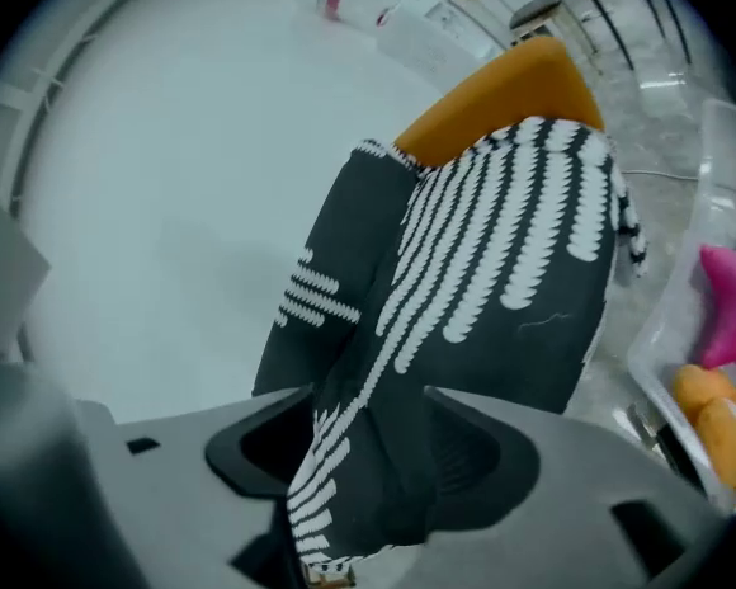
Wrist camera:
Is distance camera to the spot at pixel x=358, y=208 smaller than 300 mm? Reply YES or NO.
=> NO
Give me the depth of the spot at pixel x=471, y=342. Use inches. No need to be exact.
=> 11 in
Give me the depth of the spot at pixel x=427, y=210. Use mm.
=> 529 mm
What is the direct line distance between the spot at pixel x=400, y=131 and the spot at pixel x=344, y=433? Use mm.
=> 1140 mm
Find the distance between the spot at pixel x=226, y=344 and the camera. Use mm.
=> 719 mm
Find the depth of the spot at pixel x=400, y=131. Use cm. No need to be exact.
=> 68 cm
